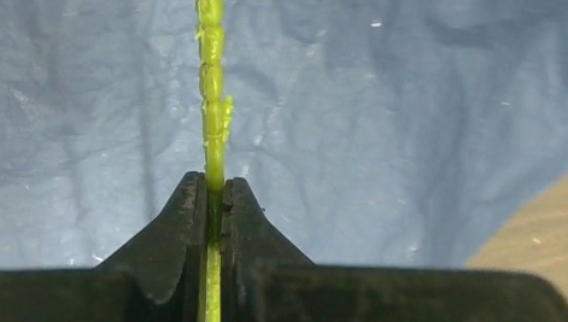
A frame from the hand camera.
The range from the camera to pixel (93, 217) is 21.6 cm.
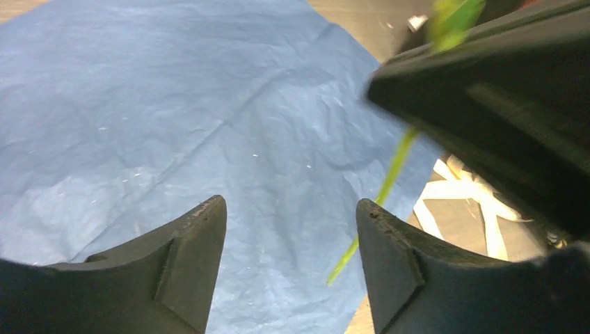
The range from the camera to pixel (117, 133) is 33.8 cm.
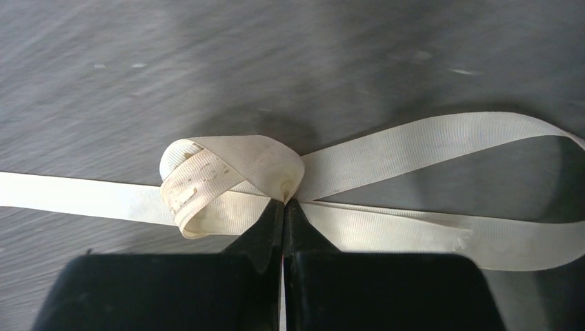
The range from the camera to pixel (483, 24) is 11.1 cm.
